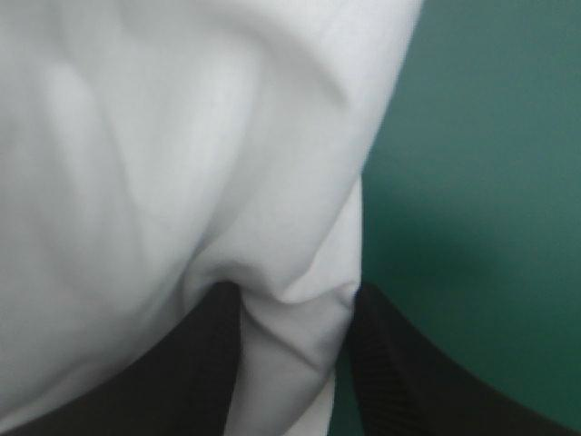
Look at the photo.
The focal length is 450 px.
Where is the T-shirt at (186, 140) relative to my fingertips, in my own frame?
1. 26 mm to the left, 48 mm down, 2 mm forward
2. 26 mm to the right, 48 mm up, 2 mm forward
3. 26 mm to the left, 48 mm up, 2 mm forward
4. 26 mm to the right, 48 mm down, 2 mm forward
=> 3.
